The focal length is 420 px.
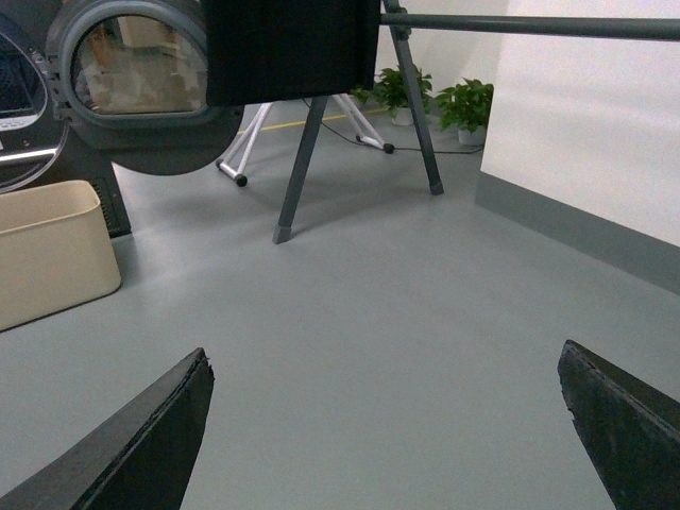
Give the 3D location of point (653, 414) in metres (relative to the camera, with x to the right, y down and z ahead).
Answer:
(0.054, 0.027, 0.072)

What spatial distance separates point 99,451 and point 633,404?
92 millimetres

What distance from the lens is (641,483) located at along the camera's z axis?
75mm

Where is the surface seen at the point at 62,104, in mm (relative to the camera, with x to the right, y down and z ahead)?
(-651, -364, 980)

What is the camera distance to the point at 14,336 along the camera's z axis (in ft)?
3.027

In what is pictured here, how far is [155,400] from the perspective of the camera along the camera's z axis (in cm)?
8.0

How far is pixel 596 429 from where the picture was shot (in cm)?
8.6

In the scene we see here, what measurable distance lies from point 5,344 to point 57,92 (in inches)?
22.73

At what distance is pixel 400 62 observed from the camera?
4.326ft

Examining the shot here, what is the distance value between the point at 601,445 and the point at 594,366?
0.016m

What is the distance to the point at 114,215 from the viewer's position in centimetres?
123.6

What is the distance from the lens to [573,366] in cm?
9.3

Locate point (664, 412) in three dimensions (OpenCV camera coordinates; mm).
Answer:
(56, 26, 72)

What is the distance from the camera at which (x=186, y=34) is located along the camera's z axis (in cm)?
93.4

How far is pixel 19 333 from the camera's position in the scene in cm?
92.8
